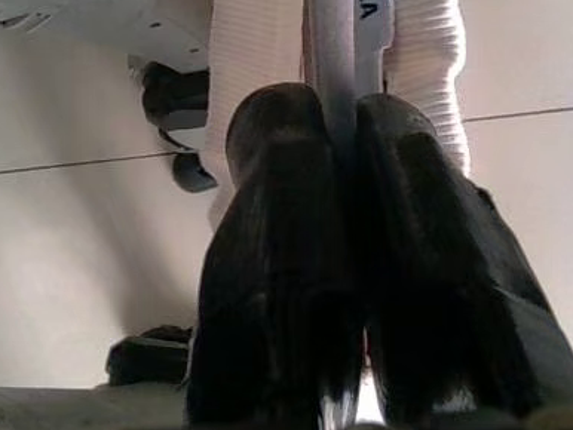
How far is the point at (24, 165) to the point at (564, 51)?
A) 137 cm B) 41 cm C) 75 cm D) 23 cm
C) 75 cm
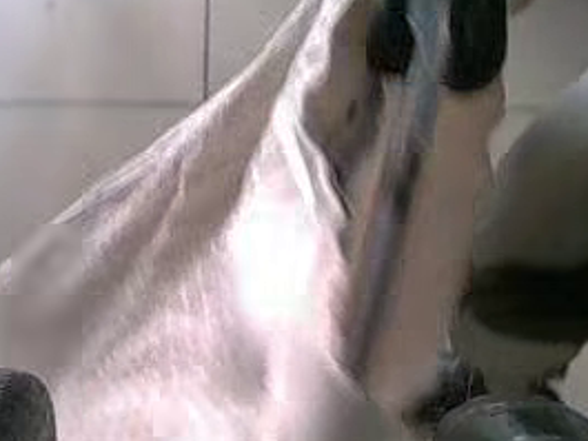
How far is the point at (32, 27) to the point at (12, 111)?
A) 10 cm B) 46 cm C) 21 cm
A) 10 cm
